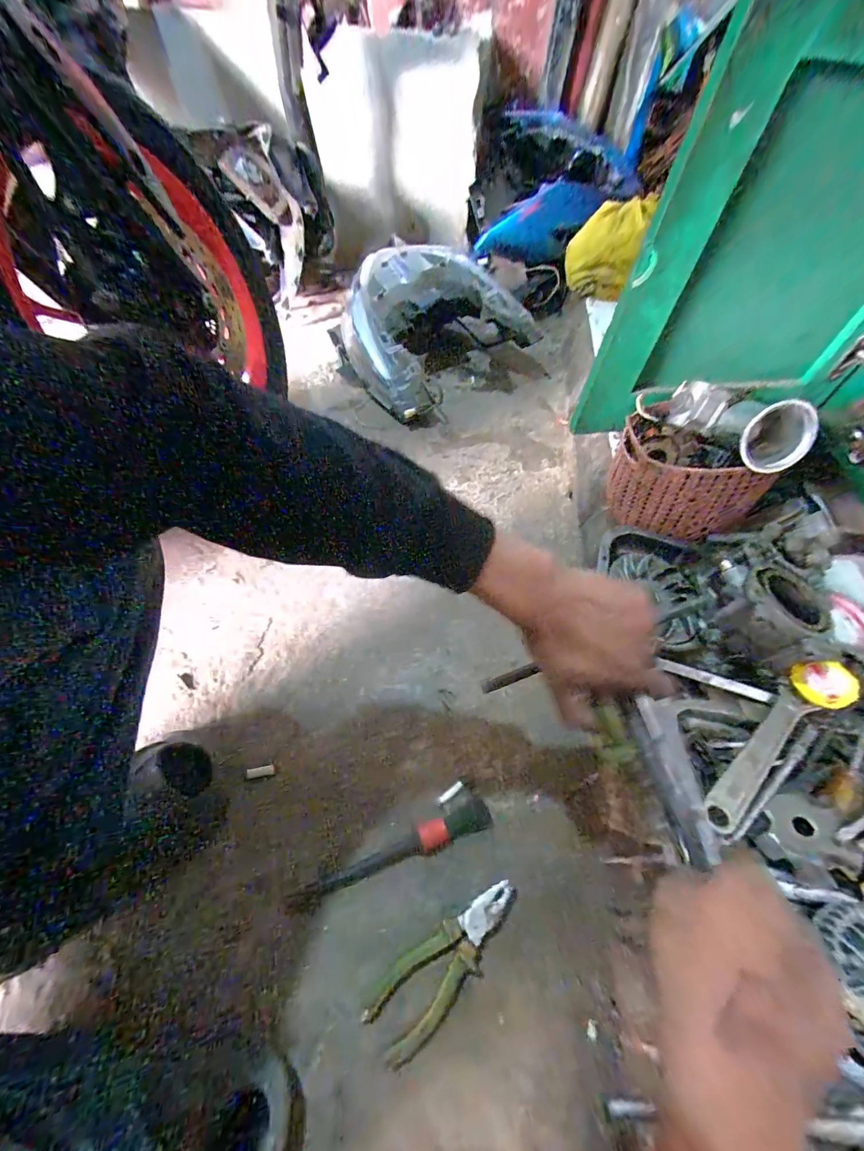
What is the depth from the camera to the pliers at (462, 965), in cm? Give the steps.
Edges: (513, 886), (386, 1064)
Actual size across the line of sight ≈ 20.7 cm
Apparent size = √((513 - 386)² + (1064 - 886)²) = 219 px
Focal length ≈ 420 px
Distance from the camera = focal length × actual size / apparent size = 420 × 20.7 / 219 = 39.7 cm
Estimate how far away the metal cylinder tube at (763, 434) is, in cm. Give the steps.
Edges: (666, 416), (814, 443)
Actual size across the line of sight ≈ 16.9 cm
Apparent size = √((814 - 666)² + (443 - 416)²) = 150 px
Distance from the camera = focal length × actual size / apparent size = 420 × 16.9 / 150 = 47.3 cm
